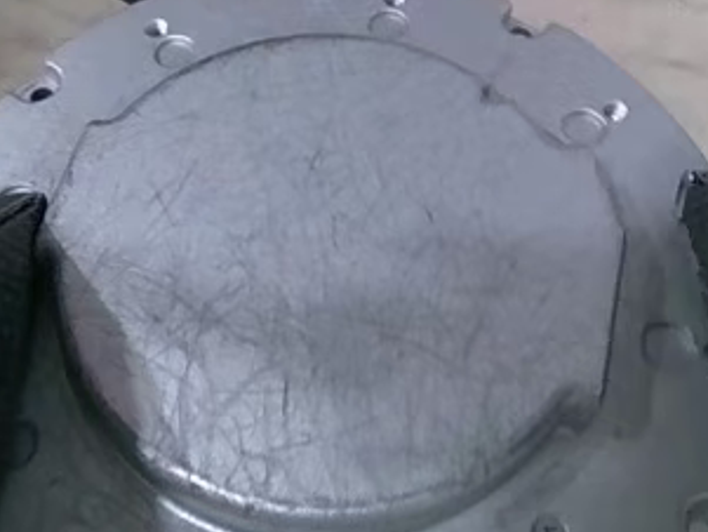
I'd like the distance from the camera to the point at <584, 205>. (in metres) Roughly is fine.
0.10
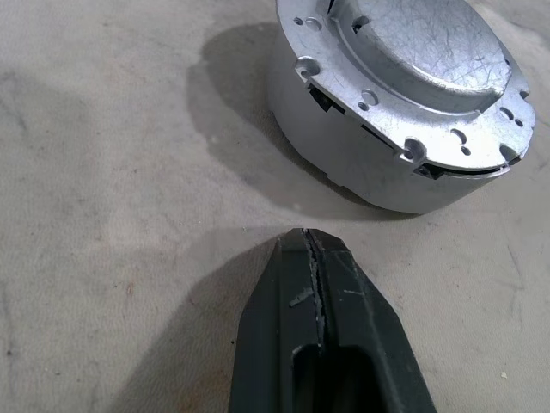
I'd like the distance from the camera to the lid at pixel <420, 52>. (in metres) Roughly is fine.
0.10
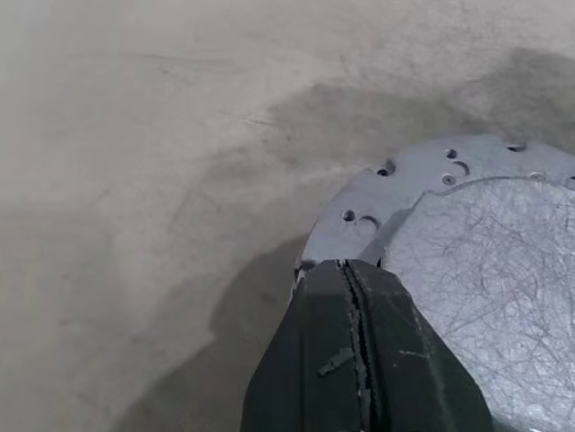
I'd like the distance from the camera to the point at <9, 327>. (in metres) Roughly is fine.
0.13
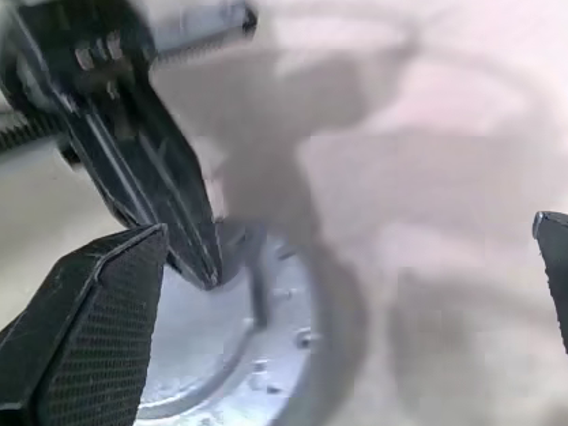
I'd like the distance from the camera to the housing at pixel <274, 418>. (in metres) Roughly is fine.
0.16
